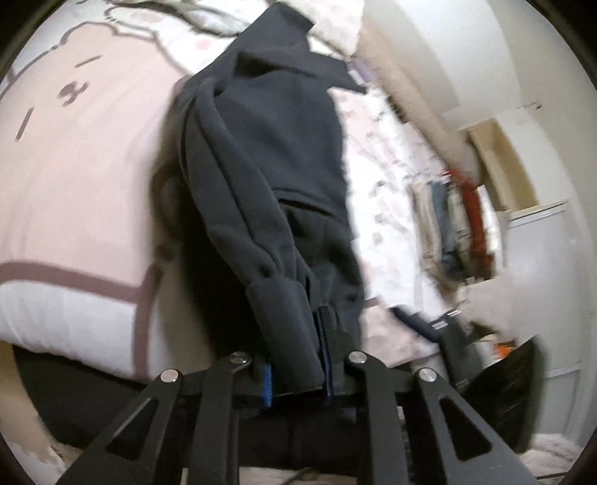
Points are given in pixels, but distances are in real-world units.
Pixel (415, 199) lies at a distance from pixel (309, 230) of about 52 cm.
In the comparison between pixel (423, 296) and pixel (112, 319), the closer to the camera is pixel (112, 319).
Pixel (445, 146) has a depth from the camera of 108 cm.
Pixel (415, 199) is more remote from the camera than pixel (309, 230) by 38 cm.
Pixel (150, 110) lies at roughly 16 cm from the camera.
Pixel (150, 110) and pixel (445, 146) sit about 150 cm from each other.
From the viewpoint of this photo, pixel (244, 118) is 20 cm away.
